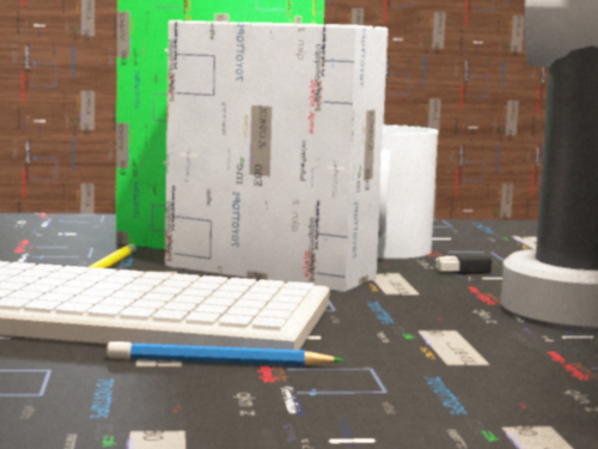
Measured from the camera, the plug at pixel x=465, y=264 is 82.8 cm away.
Measured in 3D, the distance from the spot at x=80, y=333 to the plug at pixel x=465, y=264 is 33.4 cm.
From the lens, the pencil at pixel x=215, y=355 is about 57.8 cm away.
The spot at x=199, y=6 lies at roughly 84.7 cm from the camera.
Along the camera's viewing axis, the box at pixel x=275, y=151 is 76.9 cm out.
From the viewpoint of this photo, the spot at x=534, y=20 is 66.8 cm away.
The spot at x=305, y=164 is at a depth of 76.0 cm.
The camera is separated from the spot at x=285, y=170 by 76.8 cm.
